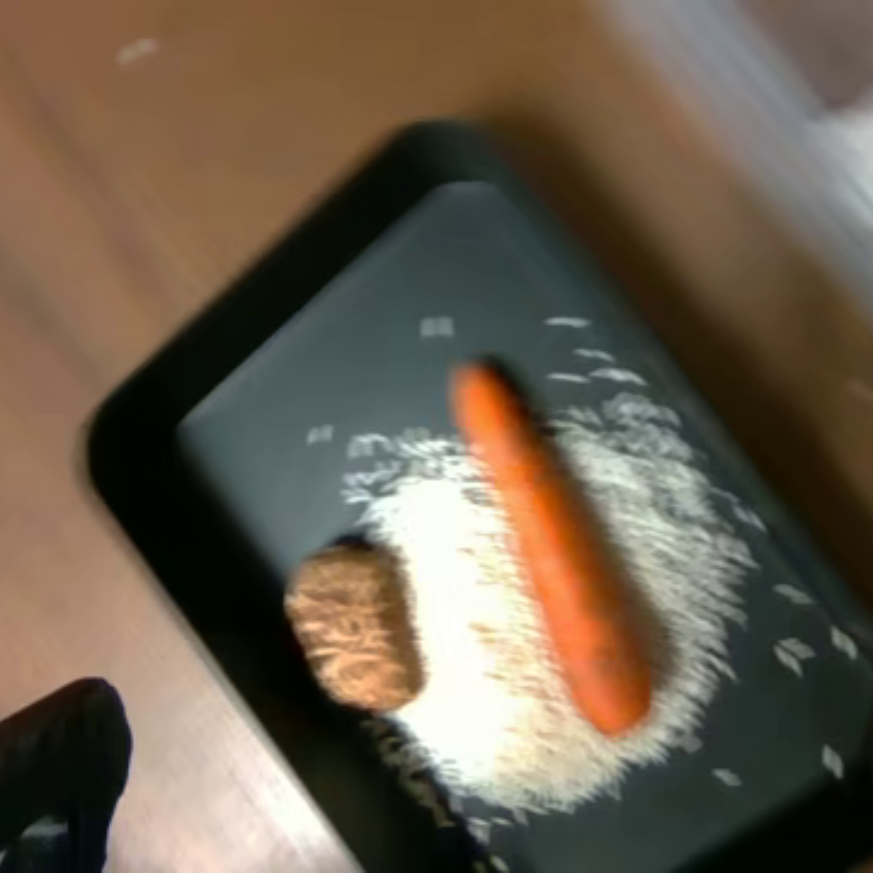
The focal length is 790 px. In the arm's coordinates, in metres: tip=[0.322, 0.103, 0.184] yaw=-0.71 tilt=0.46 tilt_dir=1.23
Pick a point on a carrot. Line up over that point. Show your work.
Carrot: pixel (573, 571)
Where the gripper would land: (587, 523)
Gap right in the image ≈ -0.004 m
Gap up in the image ≈ -0.015 m
Image right, in the arm's axes = (cos(yaw), sin(yaw)) = (cos(-0.71), sin(-0.71)) = (0.758, -0.652)
Image up, in the arm's axes = (-sin(yaw), cos(yaw)) = (0.652, 0.758)
Move = gap right × image right + gap up × image up = -0.004 × (0.758, -0.652) + (-0.015) × (0.652, 0.758) = (-0.013, -0.009) m
Target = tip + move = (0.322, 0.103) + (-0.013, -0.009) = (0.309, 0.094) m
Distance to move = √((-0.013)² + (-0.009)²) = 0.016 m
Lined up already (within 0.02 m)? 0.016 < 0.02, so yes
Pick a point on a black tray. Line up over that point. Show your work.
Black tray: pixel (432, 243)
Where the gripper would land: (587, 523)
Gap right in the image ≈ -0.058 m
Gap up in the image ≈ 0.099 m
Image right, in the arm's axes = (cos(yaw), sin(yaw)) = (cos(-0.71), sin(-0.71)) = (0.758, -0.652)
Image up, in the arm's axes = (-sin(yaw), cos(yaw)) = (0.652, 0.758)
Move = gap right × image right + gap up × image up = -0.058 × (0.758, -0.652) + 0.099 × (0.652, 0.758) = (0.021, 0.113) m
Target = tip + move = (0.322, 0.103) + (0.021, 0.113) = (0.343, 0.216) m
Distance to move = √(0.021² + 0.113²) = 0.115 m
Lined up already (within 0.02 m)? 0.115 ≥ 0.02, so no
